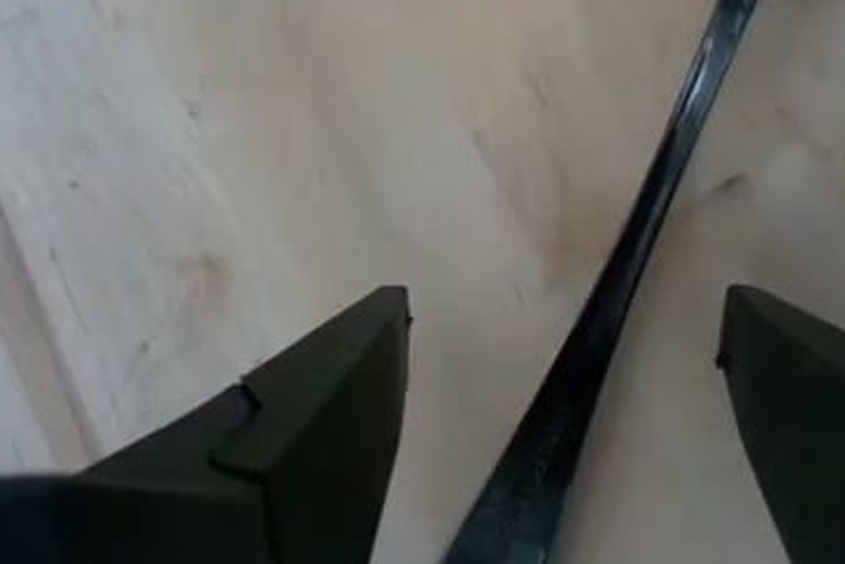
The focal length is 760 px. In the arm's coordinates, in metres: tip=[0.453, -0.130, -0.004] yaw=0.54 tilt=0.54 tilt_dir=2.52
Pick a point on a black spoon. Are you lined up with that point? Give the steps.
Black spoon: at (671, 154)
Going straight down, the gripper lands at: (578, 314)
Error right in the image ≈ 0.014 m
Error up in the image ≈ 0.024 m
Image right, in the arm's axes = (cos(yaw), sin(yaw)) = (cos(0.54), sin(0.54)) = (0.858, 0.514)
Image up, in the arm's axes = (-sin(yaw), cos(yaw)) = (-0.514, 0.858)
Move = error right × image right + error up × image up = 0.014 × (0.858, 0.514) + 0.024 × (-0.514, 0.858) = (0.000, 0.028) m
Goal = tip + move = (0.453, -0.130) + (0.000, 0.028) = (0.453, -0.102) m
Length of the move = √(0.000² + 0.028²) = 0.028 m
Lined up (within 0.02 m)? 0.028 ≥ 0.02, so no
